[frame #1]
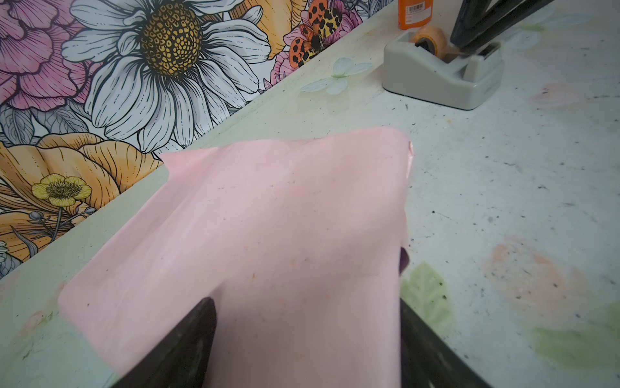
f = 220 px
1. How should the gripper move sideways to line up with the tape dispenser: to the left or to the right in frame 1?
right
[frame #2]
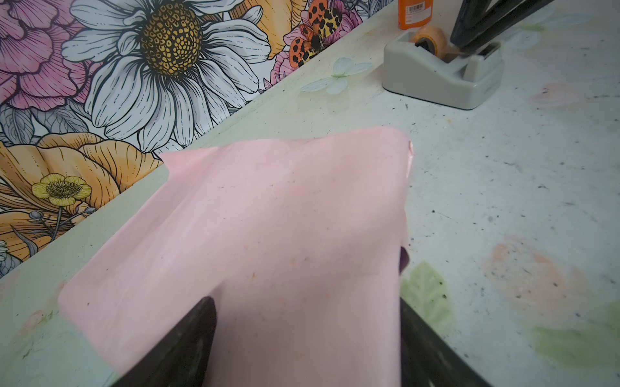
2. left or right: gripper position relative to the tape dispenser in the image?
left
